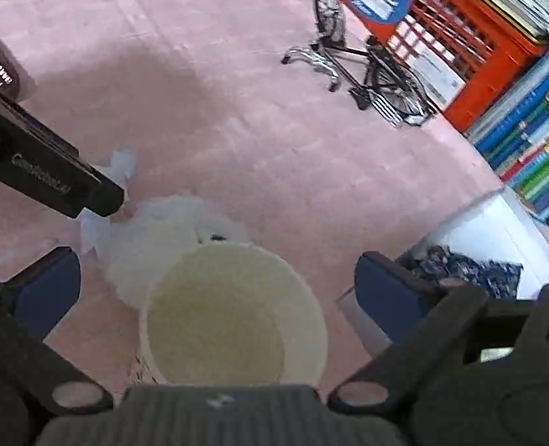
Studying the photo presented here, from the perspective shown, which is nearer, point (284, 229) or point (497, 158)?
point (284, 229)

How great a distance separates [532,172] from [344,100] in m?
0.239

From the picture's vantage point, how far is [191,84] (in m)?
0.372

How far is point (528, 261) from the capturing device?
427 mm

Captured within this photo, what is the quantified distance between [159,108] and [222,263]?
0.187 metres

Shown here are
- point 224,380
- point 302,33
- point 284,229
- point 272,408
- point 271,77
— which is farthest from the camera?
point 302,33

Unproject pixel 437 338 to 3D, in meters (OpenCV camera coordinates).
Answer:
(0.027, 0.020, 0.077)

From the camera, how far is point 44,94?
1.003 feet

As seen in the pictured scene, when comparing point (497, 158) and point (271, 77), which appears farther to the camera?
point (497, 158)

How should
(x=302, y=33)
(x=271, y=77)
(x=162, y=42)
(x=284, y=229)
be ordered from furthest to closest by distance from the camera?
(x=302, y=33) → (x=271, y=77) → (x=162, y=42) → (x=284, y=229)

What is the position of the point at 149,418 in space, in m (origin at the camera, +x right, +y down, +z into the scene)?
(-0.014, 0.024, 0.055)

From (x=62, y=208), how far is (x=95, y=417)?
13.8 cm

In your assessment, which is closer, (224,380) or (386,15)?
(224,380)

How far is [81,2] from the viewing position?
0.369m

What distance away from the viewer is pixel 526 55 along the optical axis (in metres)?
0.410

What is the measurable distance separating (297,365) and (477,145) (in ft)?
1.342

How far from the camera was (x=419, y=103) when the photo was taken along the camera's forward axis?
1.591 feet

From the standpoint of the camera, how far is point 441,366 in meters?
0.074

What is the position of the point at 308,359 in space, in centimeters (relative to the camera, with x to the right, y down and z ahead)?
(1.5, 5.6, 19.6)

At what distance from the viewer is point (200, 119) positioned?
35.6cm

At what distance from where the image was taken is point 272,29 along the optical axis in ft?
1.518

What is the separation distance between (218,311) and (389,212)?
22.2 cm

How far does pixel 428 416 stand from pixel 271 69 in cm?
40.3
